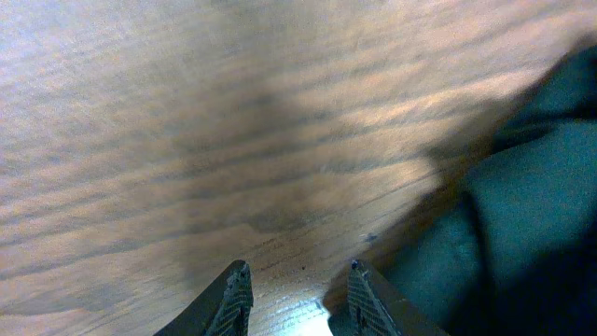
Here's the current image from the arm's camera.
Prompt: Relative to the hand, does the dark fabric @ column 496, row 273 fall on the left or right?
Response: right

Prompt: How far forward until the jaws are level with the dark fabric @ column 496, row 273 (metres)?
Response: 0.023 metres

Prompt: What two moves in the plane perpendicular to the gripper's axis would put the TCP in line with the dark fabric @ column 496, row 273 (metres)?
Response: right by 0.083 metres, down by 0.022 metres

